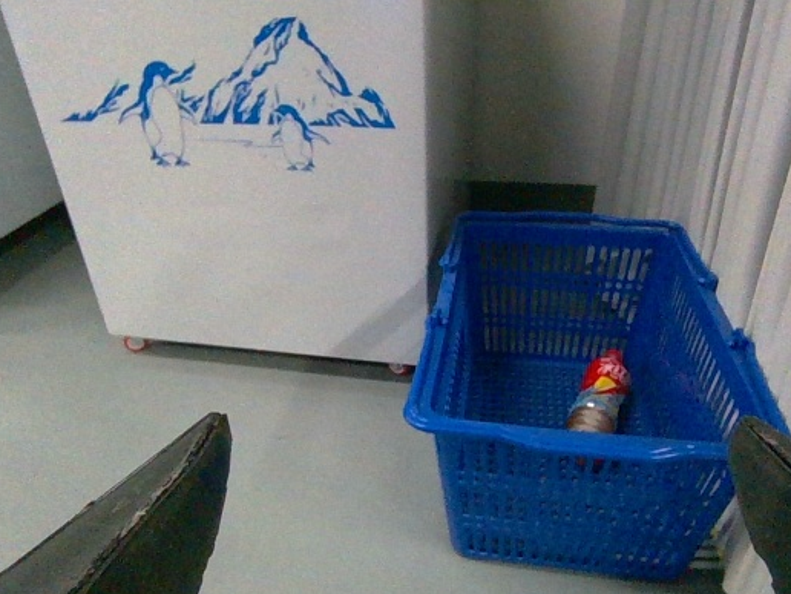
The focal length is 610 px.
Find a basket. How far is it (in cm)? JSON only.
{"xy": [502, 507], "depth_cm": 62.1}
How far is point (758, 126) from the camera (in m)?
0.567
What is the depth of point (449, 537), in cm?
70.8
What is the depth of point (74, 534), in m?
0.071
